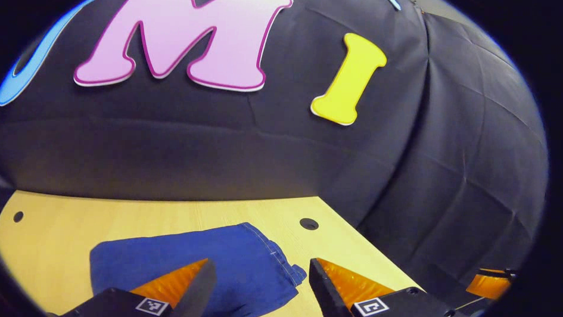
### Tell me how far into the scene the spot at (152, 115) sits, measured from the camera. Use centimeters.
Roughly 25.1 cm

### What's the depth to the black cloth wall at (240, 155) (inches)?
Roughly 14.9 in

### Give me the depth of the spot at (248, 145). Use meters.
Roughly 0.368 m

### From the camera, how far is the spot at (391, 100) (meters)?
Roughly 0.417 m

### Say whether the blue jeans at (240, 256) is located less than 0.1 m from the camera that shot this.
No

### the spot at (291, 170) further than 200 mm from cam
Yes

